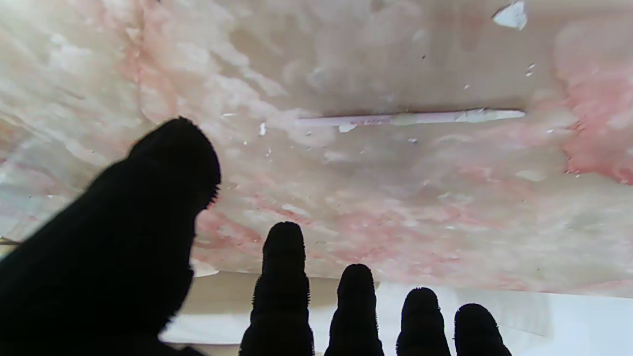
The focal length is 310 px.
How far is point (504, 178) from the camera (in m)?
0.246
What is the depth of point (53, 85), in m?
0.240
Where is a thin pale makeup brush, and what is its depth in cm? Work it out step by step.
Location: (411, 118)
Edge pixels: (308, 126), (525, 114)
Size in the image = sqrt((525 - 308)**2 + (126 - 114)**2) = 217 px
Real size ~ 14.2 cm
Depth = focal length * real size / size in the image = 310 * 14.2 / 217 = 20.3 cm
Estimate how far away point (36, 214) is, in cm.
55.7
